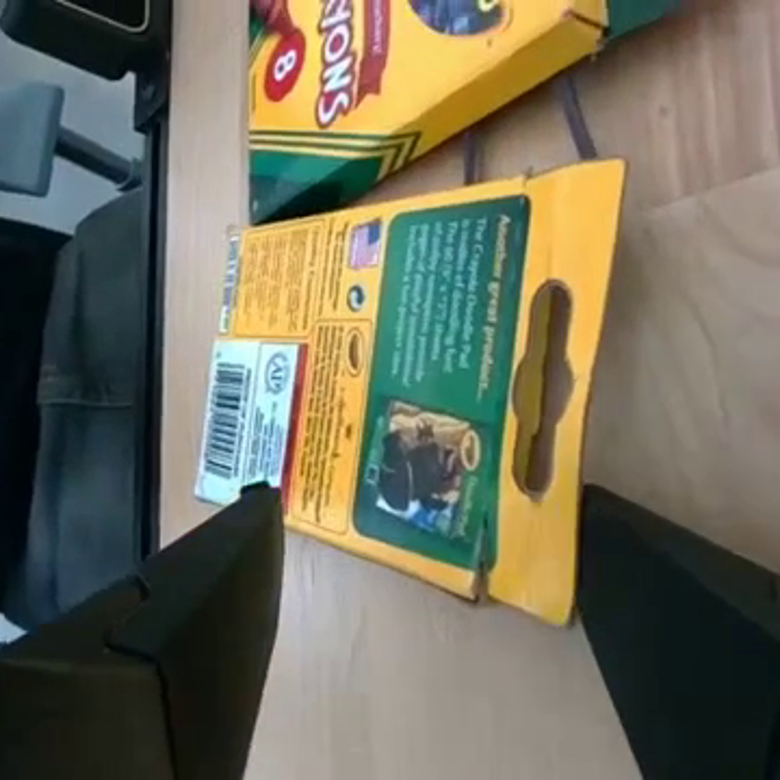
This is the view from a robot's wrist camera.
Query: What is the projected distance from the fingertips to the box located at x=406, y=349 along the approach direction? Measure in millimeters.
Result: Around 28 mm to go.
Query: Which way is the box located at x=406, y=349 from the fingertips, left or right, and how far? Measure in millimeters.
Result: Roughly 1 mm left.
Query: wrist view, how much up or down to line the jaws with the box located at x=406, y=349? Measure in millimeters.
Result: About 18 mm up.
